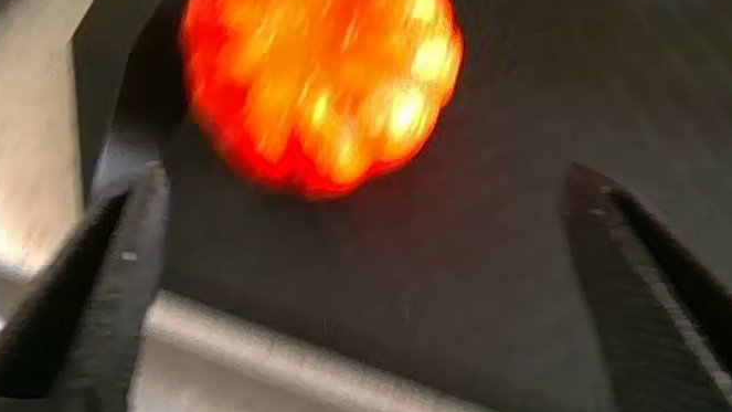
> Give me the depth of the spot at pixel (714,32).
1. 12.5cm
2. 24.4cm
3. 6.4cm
2
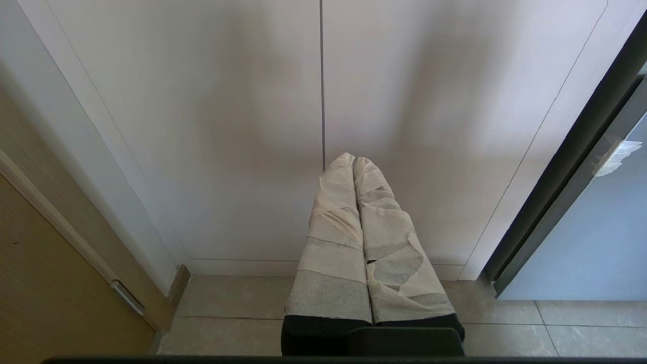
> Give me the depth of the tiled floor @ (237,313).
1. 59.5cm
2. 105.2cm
2
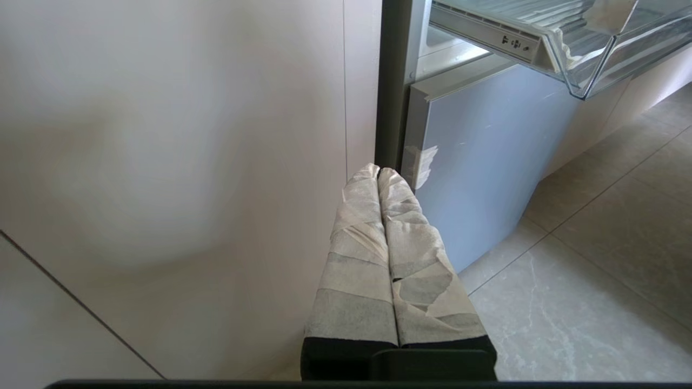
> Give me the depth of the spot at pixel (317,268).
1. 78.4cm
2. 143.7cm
1
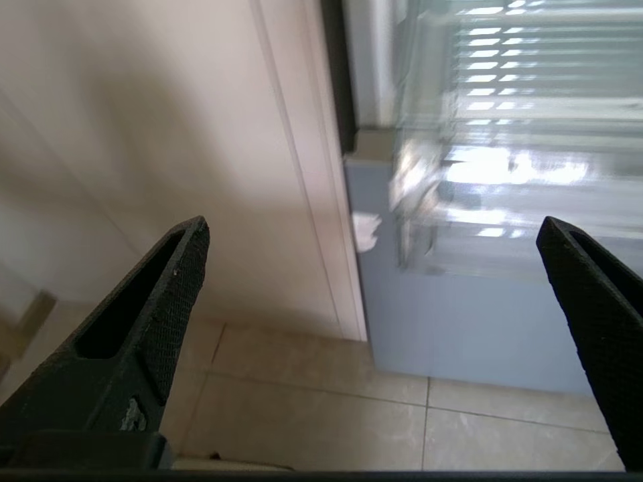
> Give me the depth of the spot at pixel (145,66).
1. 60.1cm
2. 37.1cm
1
